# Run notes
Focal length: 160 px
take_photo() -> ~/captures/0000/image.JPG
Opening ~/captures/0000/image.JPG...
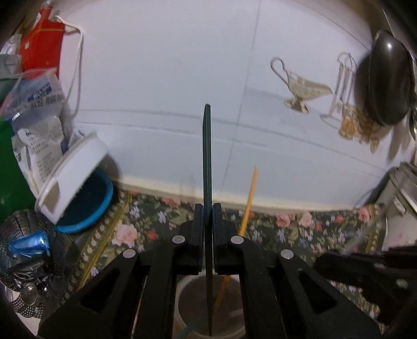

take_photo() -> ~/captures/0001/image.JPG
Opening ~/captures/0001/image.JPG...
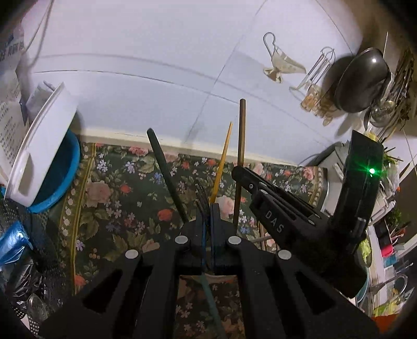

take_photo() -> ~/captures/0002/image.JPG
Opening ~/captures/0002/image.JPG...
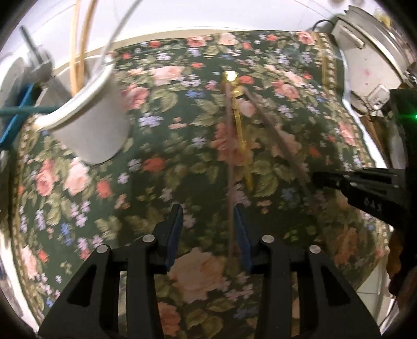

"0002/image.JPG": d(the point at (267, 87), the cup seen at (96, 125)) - 9.9 inches
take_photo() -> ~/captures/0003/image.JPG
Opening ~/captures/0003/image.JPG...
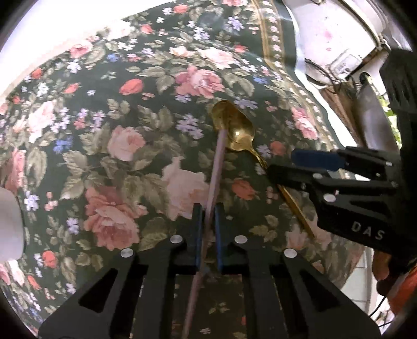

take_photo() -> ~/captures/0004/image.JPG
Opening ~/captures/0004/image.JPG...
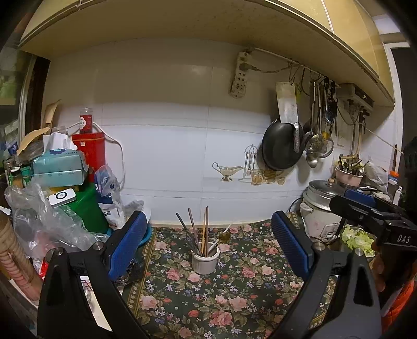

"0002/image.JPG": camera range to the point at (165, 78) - 8.5 inches
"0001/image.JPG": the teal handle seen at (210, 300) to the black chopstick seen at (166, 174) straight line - 9.0 inches
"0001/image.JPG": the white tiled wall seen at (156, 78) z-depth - 8.8 inches
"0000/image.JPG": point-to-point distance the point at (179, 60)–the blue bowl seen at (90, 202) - 13.0 inches
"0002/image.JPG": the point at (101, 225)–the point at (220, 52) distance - 13.8 inches
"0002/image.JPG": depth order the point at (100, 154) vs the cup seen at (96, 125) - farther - the point at (100, 154)
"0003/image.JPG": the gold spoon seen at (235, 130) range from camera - 5.5 inches
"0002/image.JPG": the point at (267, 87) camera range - 9.2 inches
